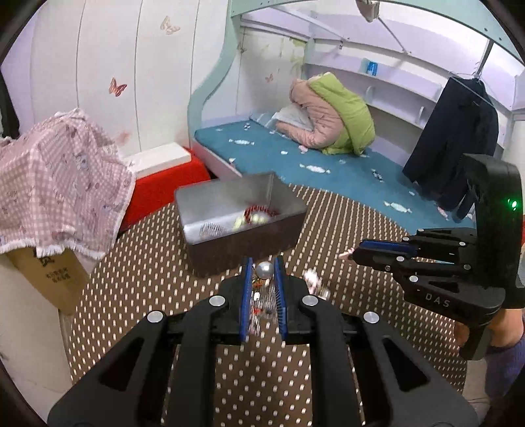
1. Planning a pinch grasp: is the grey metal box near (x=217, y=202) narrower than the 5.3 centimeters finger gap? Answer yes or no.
no
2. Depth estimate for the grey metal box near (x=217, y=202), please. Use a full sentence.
Measured from the camera, the grey metal box near (x=217, y=202) is 28.0 centimeters away.
